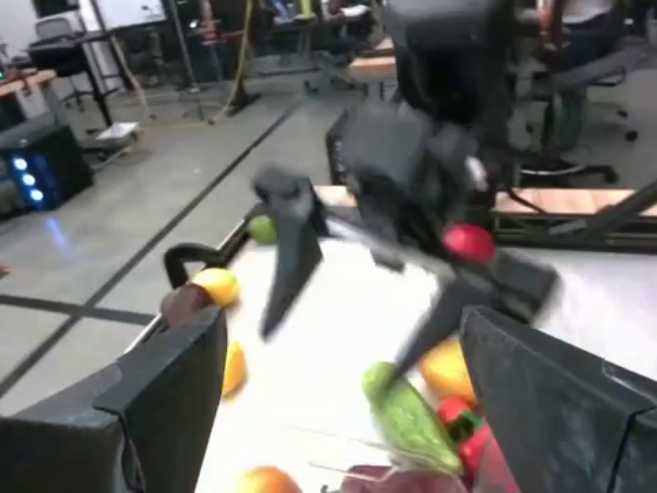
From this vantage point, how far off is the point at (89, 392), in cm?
6.2 centimeters

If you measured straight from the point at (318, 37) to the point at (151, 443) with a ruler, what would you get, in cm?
493.6 centimeters

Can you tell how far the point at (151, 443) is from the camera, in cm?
6.5 centimeters

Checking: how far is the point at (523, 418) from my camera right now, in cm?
8.2 centimeters

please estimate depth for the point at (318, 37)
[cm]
450.6 centimeters

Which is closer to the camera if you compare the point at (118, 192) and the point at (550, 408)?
The point at (550, 408)

